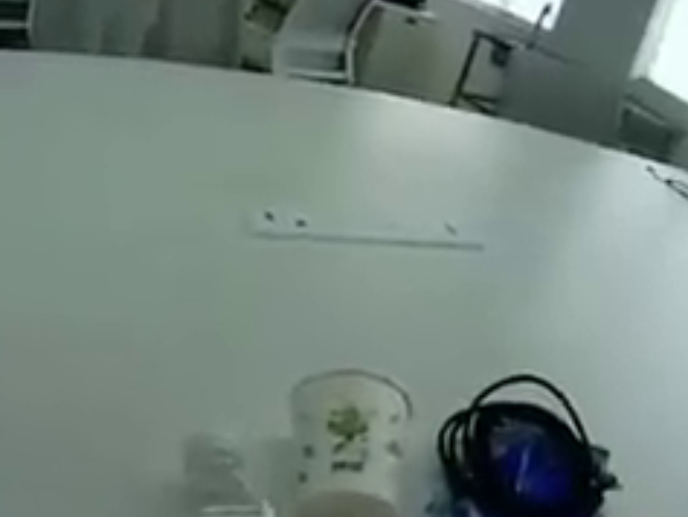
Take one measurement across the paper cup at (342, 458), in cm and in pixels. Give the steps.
Physical size ≈ 5.5 cm
Endpoints: (297, 458), (402, 458)
Apparent size = 402 − 297 = 105 px
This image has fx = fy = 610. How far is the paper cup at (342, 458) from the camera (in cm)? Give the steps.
Distance = focal length × physical size ÷ apparent size = 610 × 5.5 ÷ 105 = 32.0 cm
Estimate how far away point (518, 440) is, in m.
0.38
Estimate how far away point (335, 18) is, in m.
2.54
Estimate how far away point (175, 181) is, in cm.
62.9
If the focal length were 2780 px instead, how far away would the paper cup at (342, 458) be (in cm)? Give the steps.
Distance = focal length × physical size ÷ apparent size = 2780 × 5.5 ÷ 105 = 145.6 cm
